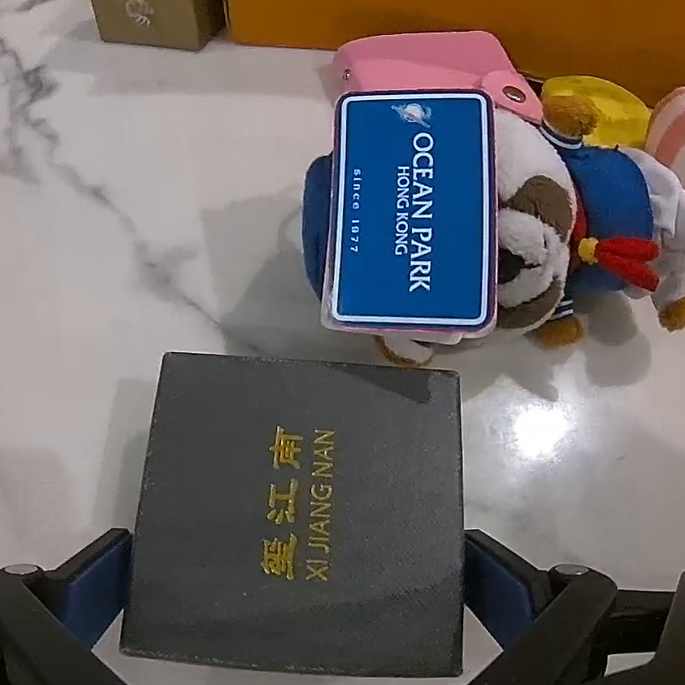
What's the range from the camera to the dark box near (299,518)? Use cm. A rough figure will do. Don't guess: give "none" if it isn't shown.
Roughly 13 centimeters.
